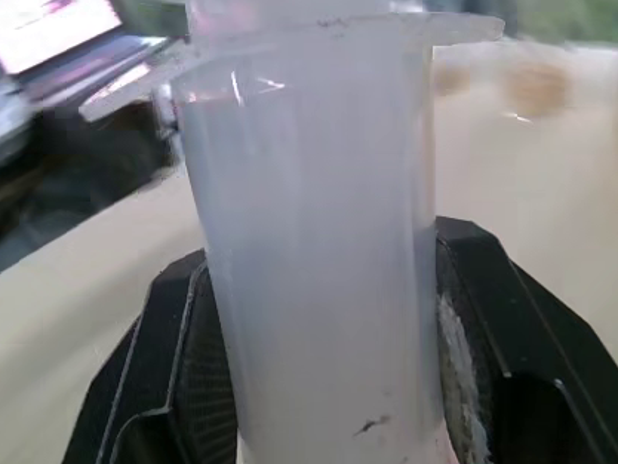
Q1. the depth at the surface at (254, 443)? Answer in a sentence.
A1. From the viewpoint of this photo, the surface at (254, 443) is 3.5 in away.

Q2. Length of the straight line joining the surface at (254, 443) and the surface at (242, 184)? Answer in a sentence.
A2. The segment joining the surface at (254, 443) and the surface at (242, 184) has a length of 1.6 in.

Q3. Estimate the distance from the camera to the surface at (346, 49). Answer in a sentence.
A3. Seen from the camera, the surface at (346, 49) lies at a depth of 2.7 in.

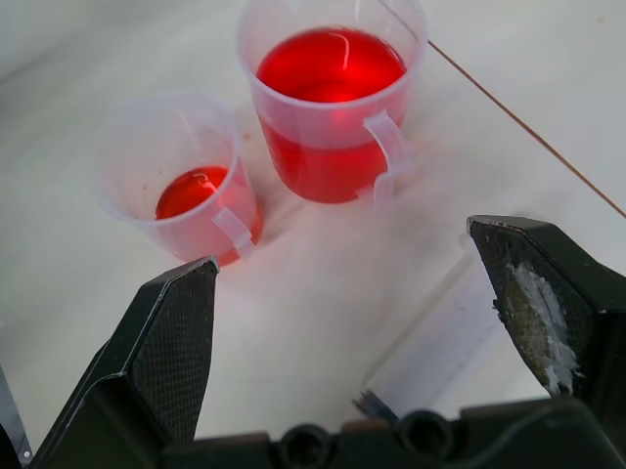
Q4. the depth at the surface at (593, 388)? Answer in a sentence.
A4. From the viewpoint of this photo, the surface at (593, 388) is 2.4 in away.

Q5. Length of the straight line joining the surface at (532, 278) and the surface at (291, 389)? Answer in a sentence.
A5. The segment joining the surface at (532, 278) and the surface at (291, 389) has a length of 6.8 in.

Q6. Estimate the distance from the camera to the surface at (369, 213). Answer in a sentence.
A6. Seen from the camera, the surface at (369, 213) lies at a depth of 10.1 in.

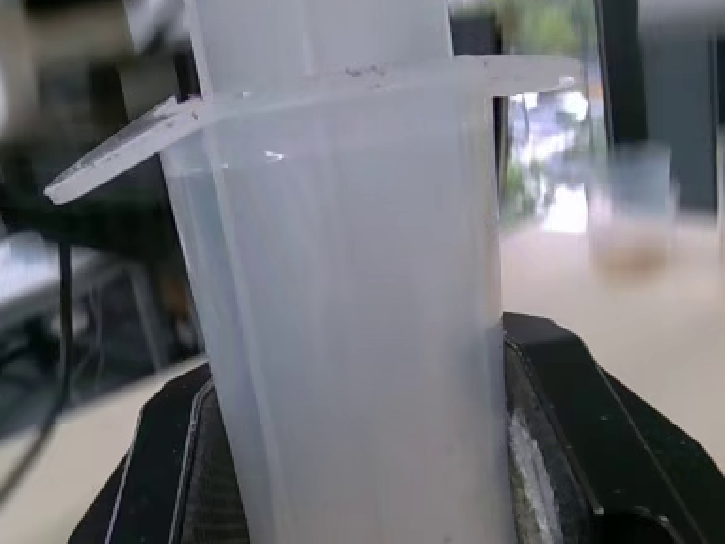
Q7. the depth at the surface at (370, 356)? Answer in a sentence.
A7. From the viewpoint of this photo, the surface at (370, 356) is 3.0 in away.

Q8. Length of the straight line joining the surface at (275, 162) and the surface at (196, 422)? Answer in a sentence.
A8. The segment joining the surface at (275, 162) and the surface at (196, 422) has a length of 1.1 in.

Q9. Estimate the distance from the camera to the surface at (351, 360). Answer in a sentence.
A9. Seen from the camera, the surface at (351, 360) lies at a depth of 3.0 in.

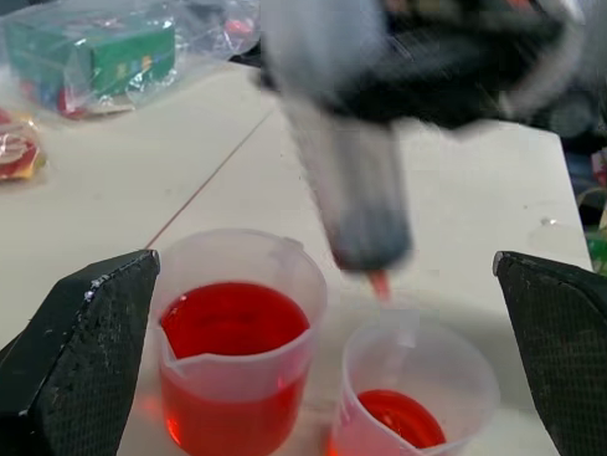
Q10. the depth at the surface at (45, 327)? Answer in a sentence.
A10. From the viewpoint of this photo, the surface at (45, 327) is 2.5 in away.

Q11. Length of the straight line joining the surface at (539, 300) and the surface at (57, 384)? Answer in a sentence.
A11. The segment joining the surface at (539, 300) and the surface at (57, 384) has a length of 3.0 in.

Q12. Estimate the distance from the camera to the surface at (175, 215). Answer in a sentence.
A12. Seen from the camera, the surface at (175, 215) lies at a depth of 17.6 in.

